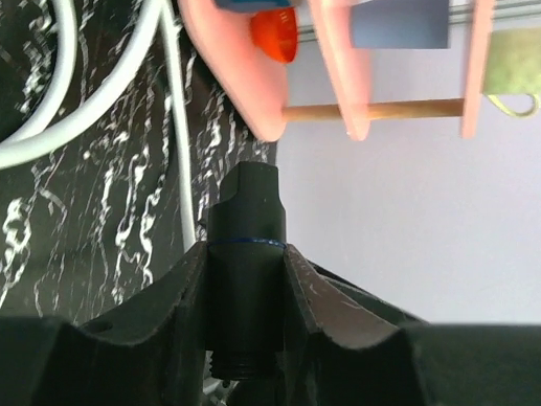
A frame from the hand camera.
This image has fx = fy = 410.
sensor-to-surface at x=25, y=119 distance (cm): 33.0
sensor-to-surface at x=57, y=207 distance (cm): 36.4
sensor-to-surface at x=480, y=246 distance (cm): 76.9
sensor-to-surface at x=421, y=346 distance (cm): 3.5
